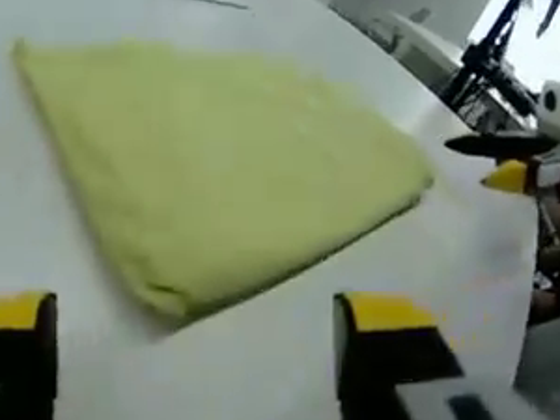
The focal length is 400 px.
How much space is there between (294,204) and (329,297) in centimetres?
6.9

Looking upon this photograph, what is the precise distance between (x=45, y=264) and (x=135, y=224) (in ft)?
0.16

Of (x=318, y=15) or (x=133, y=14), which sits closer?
(x=133, y=14)

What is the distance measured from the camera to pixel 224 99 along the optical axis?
1.007 ft

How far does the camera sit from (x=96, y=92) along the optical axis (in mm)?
228

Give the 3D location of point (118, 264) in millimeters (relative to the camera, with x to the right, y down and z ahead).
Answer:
(-69, 26, 162)

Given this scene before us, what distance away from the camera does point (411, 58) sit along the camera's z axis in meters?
2.46

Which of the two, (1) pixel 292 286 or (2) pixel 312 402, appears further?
(1) pixel 292 286

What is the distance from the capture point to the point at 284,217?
9.82 inches

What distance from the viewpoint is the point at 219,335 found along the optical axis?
17.4 cm

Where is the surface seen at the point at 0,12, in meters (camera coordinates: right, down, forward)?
(-0.225, -0.156, 0.231)

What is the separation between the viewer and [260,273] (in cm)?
20.9

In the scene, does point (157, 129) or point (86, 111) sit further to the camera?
point (157, 129)

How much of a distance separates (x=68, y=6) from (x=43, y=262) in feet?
0.89

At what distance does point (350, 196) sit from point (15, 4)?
0.33 m

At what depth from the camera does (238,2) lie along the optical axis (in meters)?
0.54

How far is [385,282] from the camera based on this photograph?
0.27 m

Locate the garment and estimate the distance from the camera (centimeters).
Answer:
(215,168), 24.4 centimeters
